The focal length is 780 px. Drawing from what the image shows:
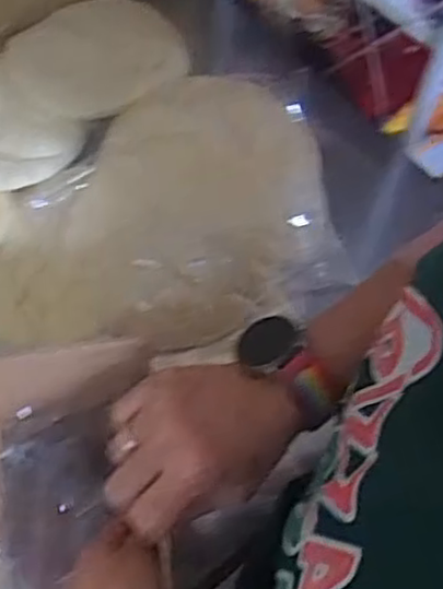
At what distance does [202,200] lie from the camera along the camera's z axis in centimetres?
74.1

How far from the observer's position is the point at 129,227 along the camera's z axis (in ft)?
2.394

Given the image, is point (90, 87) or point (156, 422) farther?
point (90, 87)

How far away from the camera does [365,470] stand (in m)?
0.329

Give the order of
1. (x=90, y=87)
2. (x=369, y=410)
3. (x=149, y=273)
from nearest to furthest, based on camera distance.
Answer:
(x=369, y=410)
(x=149, y=273)
(x=90, y=87)

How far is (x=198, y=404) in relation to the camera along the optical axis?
41.6cm

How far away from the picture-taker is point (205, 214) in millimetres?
738

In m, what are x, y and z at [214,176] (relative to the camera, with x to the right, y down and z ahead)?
(-0.006, -0.114, 0.748)

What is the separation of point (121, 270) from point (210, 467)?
0.358 m

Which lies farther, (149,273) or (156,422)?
(149,273)

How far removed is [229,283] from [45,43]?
35.9 cm

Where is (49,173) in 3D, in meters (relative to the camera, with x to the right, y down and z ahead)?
(-0.179, -0.127, 0.799)

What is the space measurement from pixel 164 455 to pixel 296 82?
0.508m

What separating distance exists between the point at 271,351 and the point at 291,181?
1.136 ft

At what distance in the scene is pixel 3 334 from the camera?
2.424 ft

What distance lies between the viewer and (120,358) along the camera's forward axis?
1.560 ft

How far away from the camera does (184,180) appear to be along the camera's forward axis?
745 mm

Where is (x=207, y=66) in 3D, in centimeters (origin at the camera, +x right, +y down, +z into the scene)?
(-1.9, -30.8, 103.8)

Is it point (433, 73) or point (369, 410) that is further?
point (433, 73)

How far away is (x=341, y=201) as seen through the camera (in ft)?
3.198

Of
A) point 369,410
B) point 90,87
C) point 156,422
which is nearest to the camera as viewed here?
point 369,410

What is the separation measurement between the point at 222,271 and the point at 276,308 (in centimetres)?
6.2

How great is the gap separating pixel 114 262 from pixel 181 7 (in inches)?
16.94
